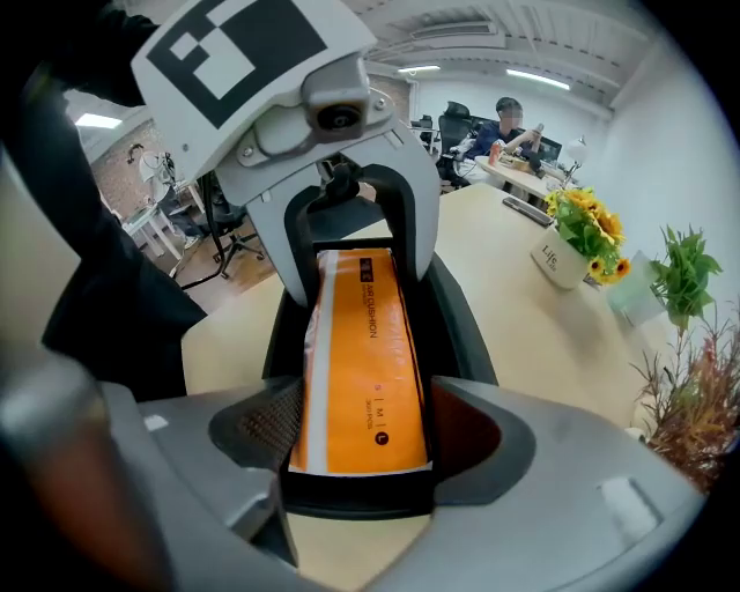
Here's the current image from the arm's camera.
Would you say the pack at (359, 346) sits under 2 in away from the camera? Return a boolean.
false

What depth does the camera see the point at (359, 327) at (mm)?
The point at (359, 327) sits about 104 mm away.

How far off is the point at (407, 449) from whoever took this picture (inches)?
1.9 in from the camera.

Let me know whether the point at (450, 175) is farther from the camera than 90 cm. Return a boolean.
true

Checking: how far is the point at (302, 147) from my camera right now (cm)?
About 8.6 cm from the camera.

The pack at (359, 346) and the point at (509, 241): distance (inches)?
approx 16.6 in

